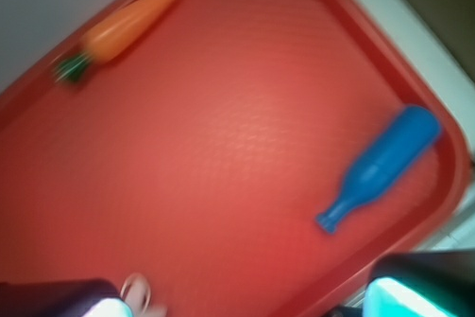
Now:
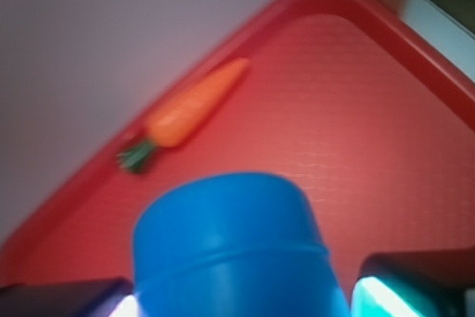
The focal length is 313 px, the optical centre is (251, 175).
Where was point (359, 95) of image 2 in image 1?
[284, 25]
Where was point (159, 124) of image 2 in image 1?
[96, 39]
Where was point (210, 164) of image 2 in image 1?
[143, 80]
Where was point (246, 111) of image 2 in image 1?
[181, 33]
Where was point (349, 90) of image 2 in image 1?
[276, 20]
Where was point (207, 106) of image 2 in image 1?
[142, 25]
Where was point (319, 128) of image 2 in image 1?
[246, 53]
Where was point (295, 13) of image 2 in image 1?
out of view
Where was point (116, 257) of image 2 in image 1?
[50, 165]
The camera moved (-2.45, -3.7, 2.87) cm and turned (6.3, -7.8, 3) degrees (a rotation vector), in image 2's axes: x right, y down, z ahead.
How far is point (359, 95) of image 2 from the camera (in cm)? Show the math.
Match in image 1: (284, 25)
Lens distortion: small
Corrected for the turn = (284, 25) rotated by (-6.3, 7.8, -3) degrees = (319, 60)
Shift in x = 319 - 359 = -40 px
Pixels from centre = 319 - 251 = 68 px
Depth = (focal length * move right - pixels from centre * move ahead) / shift = (313 * (-2.45) - 68 * 2.87) / (-40) = (-766.85 - 195.16) / (-40) = -962.01 / (-40) = 24.1 cm
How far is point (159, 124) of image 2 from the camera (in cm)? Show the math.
Match in image 1: (96, 39)
Lens distortion: too large to triangulate
Depth ≈ 24.9 cm
